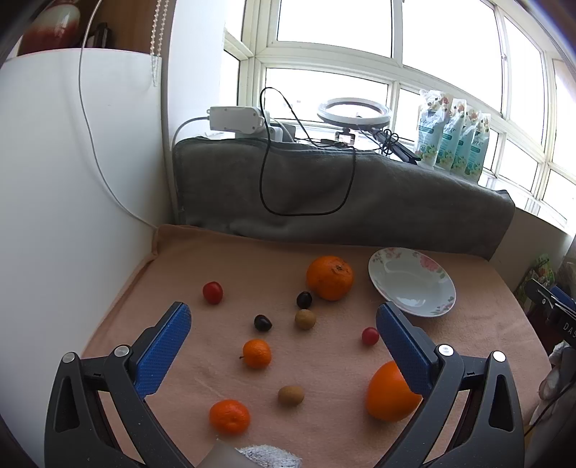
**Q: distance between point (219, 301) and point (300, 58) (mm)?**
approx 1066 mm

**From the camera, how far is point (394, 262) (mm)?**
About 387 mm from the camera.

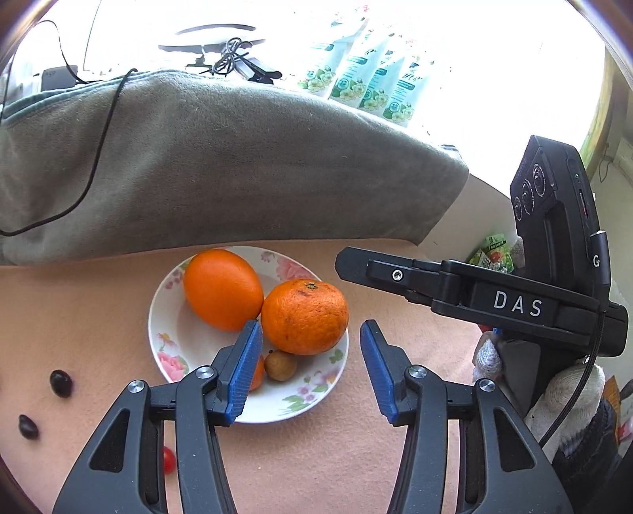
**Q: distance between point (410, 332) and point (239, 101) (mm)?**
approx 311 mm

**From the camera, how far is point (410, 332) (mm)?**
About 281 mm from the camera.

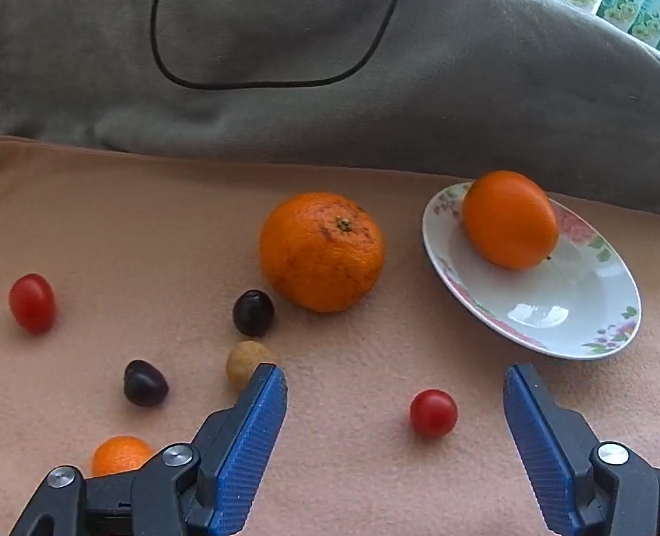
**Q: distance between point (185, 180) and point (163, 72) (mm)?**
approx 85 mm

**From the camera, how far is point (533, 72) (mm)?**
About 269 mm from the camera.

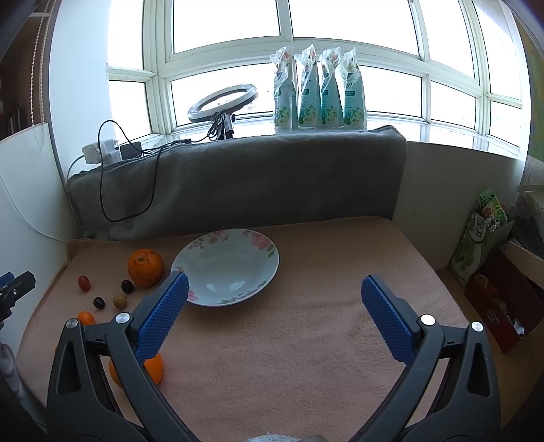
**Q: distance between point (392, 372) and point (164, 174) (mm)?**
approx 470 mm

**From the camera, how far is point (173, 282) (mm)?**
About 92 mm from the camera.

